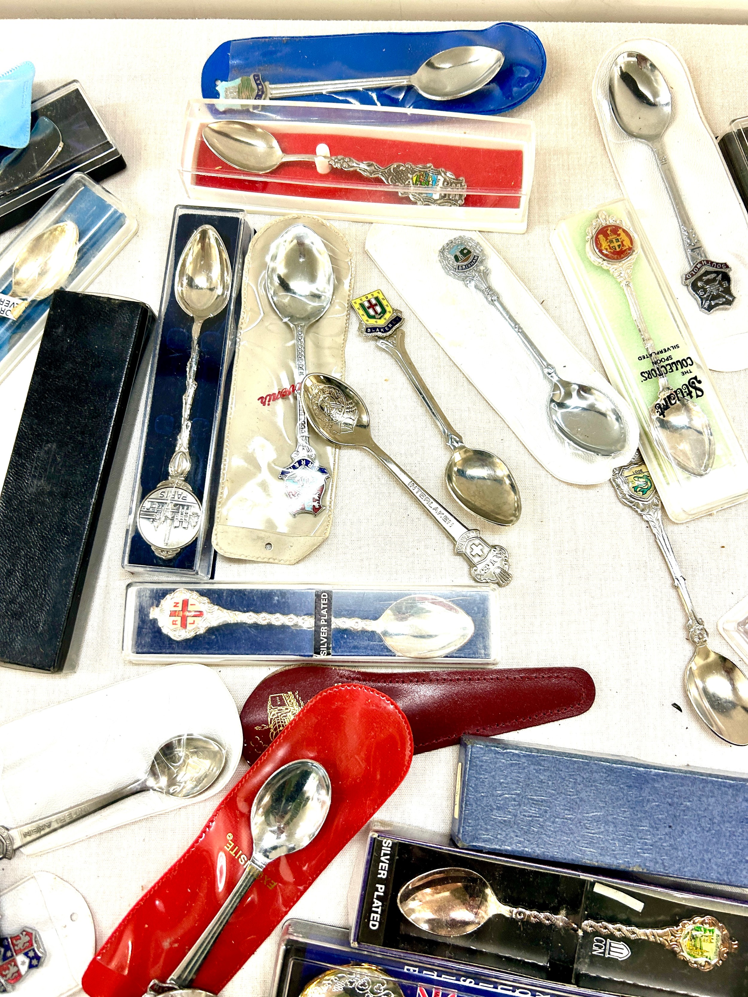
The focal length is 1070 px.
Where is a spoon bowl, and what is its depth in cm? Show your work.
Position in the image: (424, 626)
Edge pixels: (377, 626), (474, 627)
Apparent size = sqrt((474 - 377)^2 + (627 - 626)^2) = 97 px
True size ≈ 3.4 cm
Distance from the camera = focal length * true size / apparent size = 1070 * 3.4 / 97 = 37.5 cm
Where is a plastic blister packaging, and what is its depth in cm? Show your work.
Position in the image: (308, 624)
Edge pixels: (126, 624), (497, 624)
Apparent size = 497 - 126 = 371 px
True size ≈ 13.1 cm
Distance from the camera = focal length * true size / apparent size = 1070 * 13.1 / 371 = 37.8 cm
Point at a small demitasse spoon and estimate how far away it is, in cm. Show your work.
Position in the image: (427, 79)
Edge pixels: (219, 93), (501, 67)
Apparent size = sqrt((501 - 219)^2 + (93 - 67)^2) = 283 px
True size ≈ 10.7 cm
Distance from the camera = focal length * true size / apparent size = 1070 * 10.7 / 283 = 40.5 cm
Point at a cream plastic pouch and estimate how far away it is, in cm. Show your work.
Position in the image: (269, 401)
Edge pixels: (263, 559), (302, 215)
Apparent size = sqrt((302 - 263)^2 + (559 - 215)^2) = 346 px
True size ≈ 12.7 cm
Distance from the camera = focal length * true size / apparent size = 1070 * 12.7 / 346 = 39.3 cm
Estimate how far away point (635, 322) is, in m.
0.397
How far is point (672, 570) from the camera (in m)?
0.383
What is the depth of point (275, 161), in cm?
40.9
